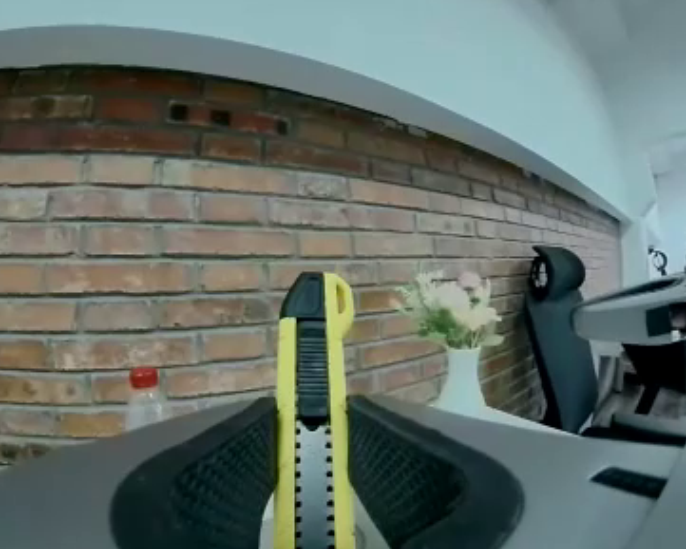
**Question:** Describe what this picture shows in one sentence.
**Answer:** A gripper with black textured fingers holds a yellow and black utility knife in front of a brick wall, with a vase of flowers, a bottle and a dark chair in the background.

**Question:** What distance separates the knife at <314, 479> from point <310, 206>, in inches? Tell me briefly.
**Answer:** It's about 18.7 inches.

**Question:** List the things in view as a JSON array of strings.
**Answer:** ["utility knife", "gripper fingers", "bottle", "vase", "flowers", "chair", "brick wall"]

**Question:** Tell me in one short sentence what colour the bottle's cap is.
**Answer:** The bottle's cap is red.

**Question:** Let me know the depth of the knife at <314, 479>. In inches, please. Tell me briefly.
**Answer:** Maybe 4.0 inches.

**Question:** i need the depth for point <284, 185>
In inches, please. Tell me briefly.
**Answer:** I'd estimate 19.6 inches.

